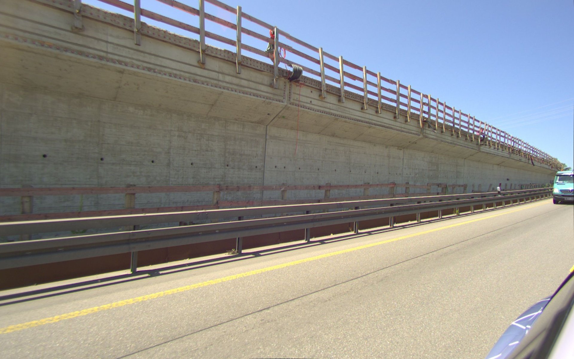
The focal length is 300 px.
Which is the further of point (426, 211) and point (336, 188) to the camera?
point (426, 211)

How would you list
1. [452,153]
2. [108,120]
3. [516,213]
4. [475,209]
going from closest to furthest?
[108,120]
[516,213]
[475,209]
[452,153]

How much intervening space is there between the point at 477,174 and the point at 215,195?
1015 inches

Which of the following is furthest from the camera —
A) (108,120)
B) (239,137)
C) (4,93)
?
(239,137)

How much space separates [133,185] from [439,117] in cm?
1680

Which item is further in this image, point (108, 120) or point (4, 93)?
point (108, 120)

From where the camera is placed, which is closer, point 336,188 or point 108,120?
point 108,120

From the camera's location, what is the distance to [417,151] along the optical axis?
18.2 meters

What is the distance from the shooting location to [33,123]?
21.5 feet

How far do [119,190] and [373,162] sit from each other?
39.5ft

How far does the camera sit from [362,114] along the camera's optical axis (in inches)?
501

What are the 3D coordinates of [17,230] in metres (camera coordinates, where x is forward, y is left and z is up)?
(3.89, 3.48, -0.69)

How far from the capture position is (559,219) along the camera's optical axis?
11.3 metres

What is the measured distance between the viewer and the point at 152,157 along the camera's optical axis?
8.18 meters

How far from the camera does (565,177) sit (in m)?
21.6

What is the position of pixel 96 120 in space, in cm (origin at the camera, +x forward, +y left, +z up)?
(730, 460, 132)

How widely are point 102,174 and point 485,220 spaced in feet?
42.2

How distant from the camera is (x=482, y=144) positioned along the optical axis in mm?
23078

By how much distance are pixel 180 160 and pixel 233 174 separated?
184cm

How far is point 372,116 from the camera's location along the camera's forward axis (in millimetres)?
13246

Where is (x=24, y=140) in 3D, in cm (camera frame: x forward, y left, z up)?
(645, 562, 75)

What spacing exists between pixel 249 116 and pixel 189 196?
10.4 feet

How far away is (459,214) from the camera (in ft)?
44.5
